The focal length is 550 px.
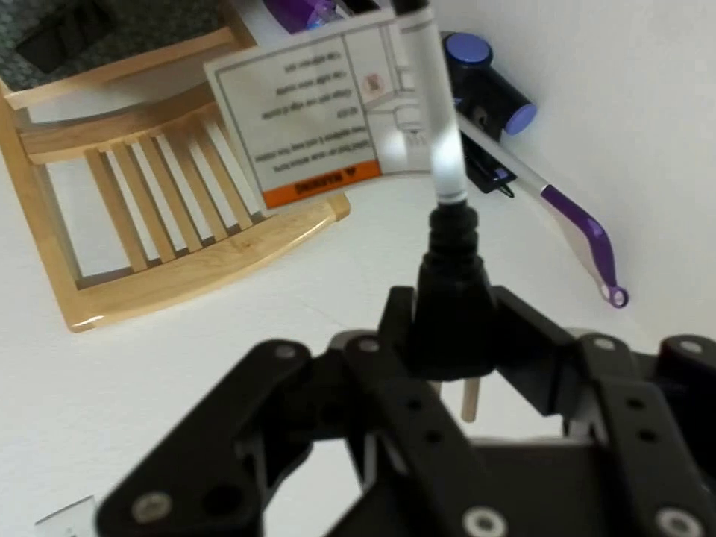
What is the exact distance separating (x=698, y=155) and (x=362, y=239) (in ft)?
1.68

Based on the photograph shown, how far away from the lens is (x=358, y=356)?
0.12 metres

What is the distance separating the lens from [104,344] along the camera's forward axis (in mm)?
792

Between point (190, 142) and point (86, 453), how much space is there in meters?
0.55

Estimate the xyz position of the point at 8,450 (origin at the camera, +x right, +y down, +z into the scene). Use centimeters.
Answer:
(-45.3, 23.5, 70.4)

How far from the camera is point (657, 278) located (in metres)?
0.88

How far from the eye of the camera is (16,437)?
71.3 centimetres

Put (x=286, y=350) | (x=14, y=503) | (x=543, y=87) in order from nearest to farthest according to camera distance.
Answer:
(x=286, y=350), (x=14, y=503), (x=543, y=87)

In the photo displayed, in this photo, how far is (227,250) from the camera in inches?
34.24

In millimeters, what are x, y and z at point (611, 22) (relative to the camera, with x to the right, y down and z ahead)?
(362, -353, 790)

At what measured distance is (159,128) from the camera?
967 millimetres

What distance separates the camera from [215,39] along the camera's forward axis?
3.309 feet

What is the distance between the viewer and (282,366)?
117 mm

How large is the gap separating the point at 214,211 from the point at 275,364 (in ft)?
2.78

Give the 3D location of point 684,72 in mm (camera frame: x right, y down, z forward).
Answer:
(428, -257, 725)

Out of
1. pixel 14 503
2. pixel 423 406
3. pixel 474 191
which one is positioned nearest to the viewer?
pixel 423 406

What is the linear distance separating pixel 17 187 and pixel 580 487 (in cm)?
96.2

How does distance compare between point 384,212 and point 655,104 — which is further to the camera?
point 384,212

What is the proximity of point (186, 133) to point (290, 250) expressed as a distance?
0.31 meters

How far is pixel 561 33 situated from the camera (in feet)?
2.85

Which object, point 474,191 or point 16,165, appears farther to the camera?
point 474,191

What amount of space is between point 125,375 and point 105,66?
53.6 centimetres

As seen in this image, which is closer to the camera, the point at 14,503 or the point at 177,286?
the point at 14,503
